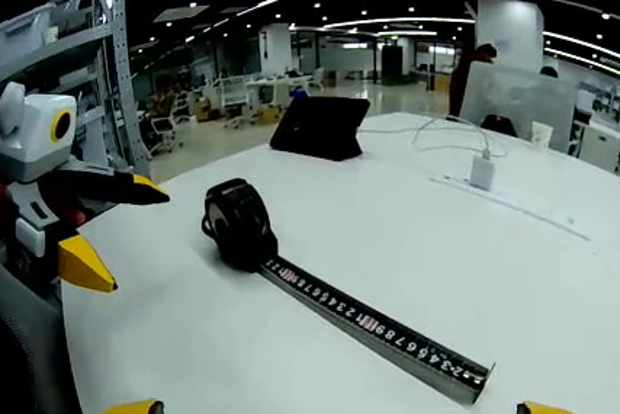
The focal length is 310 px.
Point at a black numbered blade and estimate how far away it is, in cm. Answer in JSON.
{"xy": [445, 371], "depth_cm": 19.6}
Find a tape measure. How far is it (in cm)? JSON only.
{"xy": [235, 220], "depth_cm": 28.7}
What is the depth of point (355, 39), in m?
4.857
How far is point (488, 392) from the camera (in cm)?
18.9
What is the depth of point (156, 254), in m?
0.349
